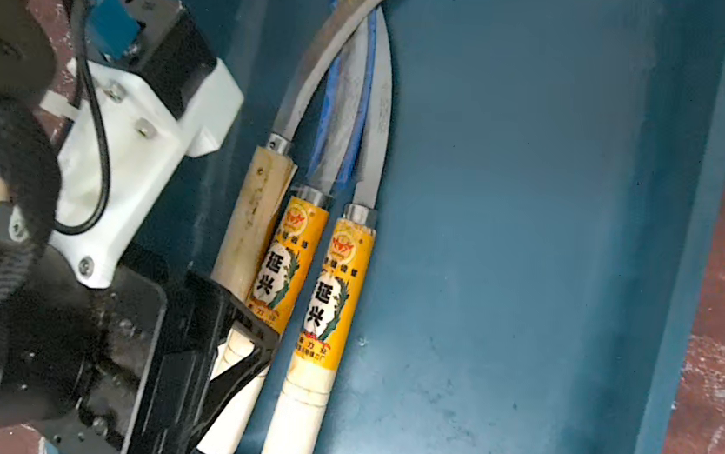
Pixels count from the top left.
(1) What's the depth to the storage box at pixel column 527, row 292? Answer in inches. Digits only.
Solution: 10.9
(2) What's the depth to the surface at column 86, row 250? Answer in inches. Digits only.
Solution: 7.3
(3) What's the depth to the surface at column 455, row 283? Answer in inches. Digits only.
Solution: 11.2
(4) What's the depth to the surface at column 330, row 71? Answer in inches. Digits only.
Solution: 12.2
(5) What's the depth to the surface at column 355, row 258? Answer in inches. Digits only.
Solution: 11.0
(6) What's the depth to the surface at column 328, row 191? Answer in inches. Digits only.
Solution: 11.7
